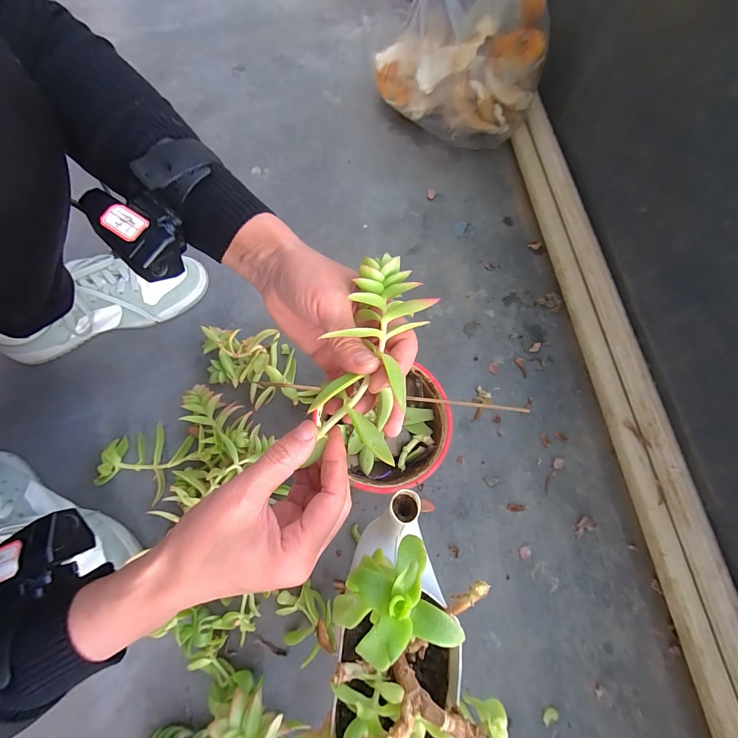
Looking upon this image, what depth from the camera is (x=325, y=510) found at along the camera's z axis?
0.19 m

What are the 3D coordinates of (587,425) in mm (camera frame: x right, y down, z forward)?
(274, 70, 425)

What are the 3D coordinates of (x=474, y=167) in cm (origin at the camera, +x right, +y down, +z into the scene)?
(17.1, -32.5, 54.8)

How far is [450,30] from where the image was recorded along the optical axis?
1.625 ft

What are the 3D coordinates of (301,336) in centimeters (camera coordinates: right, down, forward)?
(-5.0, -2.4, 25.4)

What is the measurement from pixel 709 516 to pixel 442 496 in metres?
0.27

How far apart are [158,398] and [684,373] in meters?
0.61

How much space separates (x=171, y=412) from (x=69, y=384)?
14.2 cm

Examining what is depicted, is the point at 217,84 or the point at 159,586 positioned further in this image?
the point at 217,84

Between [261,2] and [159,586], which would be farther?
[261,2]

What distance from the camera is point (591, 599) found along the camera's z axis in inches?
14.33

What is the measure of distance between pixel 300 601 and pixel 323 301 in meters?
0.32

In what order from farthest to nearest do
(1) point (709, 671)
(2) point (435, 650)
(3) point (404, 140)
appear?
(3) point (404, 140) > (1) point (709, 671) > (2) point (435, 650)

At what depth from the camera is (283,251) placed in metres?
0.23

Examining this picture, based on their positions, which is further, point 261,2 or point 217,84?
point 261,2

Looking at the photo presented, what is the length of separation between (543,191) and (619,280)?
17.7 cm

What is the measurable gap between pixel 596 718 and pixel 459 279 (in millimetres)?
502

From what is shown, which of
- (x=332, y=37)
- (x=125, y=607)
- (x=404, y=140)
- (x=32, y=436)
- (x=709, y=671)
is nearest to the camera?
(x=125, y=607)

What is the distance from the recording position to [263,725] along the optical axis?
0.671 ft

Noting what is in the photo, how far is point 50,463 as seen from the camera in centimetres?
39.6

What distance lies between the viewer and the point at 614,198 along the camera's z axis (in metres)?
0.44

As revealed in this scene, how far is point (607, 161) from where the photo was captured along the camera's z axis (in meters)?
0.45

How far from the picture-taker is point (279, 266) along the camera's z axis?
0.22 metres
